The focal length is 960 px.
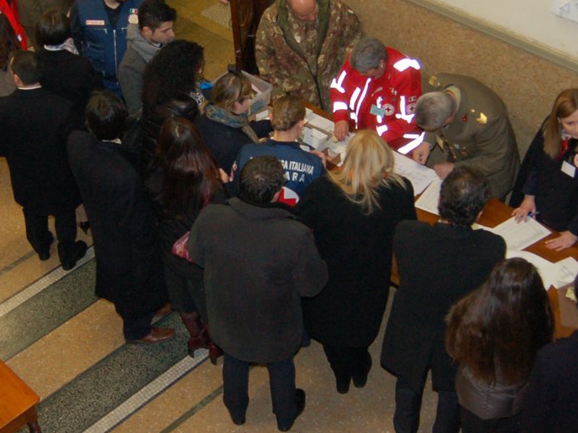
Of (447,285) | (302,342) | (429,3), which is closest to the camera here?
(447,285)

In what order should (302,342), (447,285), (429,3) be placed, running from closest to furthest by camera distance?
(447,285), (302,342), (429,3)

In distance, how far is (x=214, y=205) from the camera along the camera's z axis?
166 inches

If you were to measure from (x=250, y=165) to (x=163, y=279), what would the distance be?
144cm

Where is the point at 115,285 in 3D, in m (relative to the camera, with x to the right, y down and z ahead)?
(-0.92, 0.37, 5.11)

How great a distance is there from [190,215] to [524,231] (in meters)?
1.64

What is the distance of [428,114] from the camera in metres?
4.74

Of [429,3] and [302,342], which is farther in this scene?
[429,3]

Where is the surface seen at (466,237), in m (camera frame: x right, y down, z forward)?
(0.71, 0.08, 3.97)

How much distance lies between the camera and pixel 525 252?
472cm

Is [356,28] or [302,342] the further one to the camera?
[356,28]

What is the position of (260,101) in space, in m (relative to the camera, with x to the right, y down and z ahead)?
(-0.18, -0.69, 5.79)

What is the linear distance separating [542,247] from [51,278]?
295 cm

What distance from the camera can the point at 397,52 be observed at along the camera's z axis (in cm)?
570

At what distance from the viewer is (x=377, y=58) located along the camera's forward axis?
5.21m

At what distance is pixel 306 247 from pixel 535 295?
935 millimetres

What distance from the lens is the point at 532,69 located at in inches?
209

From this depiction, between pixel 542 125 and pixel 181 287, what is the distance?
2052mm

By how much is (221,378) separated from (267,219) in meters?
1.53

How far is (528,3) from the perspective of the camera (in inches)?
203

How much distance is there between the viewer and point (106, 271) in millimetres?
5075

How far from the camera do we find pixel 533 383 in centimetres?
381

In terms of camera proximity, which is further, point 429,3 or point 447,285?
point 429,3
